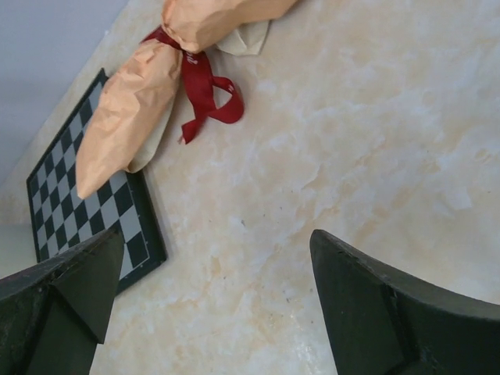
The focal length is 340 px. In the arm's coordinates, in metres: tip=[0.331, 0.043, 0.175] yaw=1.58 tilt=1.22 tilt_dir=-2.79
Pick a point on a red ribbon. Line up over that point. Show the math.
Red ribbon: at (201, 81)
Going straight down, the gripper lands at: (352, 247)
Offset right in the picture ≈ -0.120 m
Offset up in the picture ≈ 0.167 m
Picture right, in the arm's axes = (cos(yaw), sin(yaw)) = (cos(1.58), sin(1.58)) = (-0.009, 1.000)
Picture up, in the arm's axes = (-sin(yaw), cos(yaw)) = (-1.000, -0.009)
Move = offset right * picture right + offset up * picture up = -0.120 * (-0.009, 1.000) + 0.167 * (-1.000, -0.009) = (-0.166, -0.122) m
Target = tip + move = (0.331, 0.043) + (-0.166, -0.122) = (0.165, -0.079) m
Distance to move = sqrt((-0.166)^2 + (-0.122)^2) = 0.206 m
Lined up before moving (within 0.02 m)? 0.206 >= 0.02, so no
